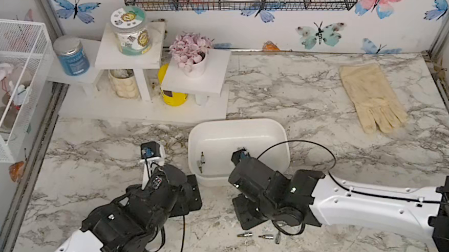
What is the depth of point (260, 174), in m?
0.654
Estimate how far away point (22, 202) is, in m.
0.969
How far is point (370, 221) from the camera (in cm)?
53.2
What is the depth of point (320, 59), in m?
1.223
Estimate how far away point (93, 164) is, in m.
0.991
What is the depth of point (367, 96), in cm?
111.4
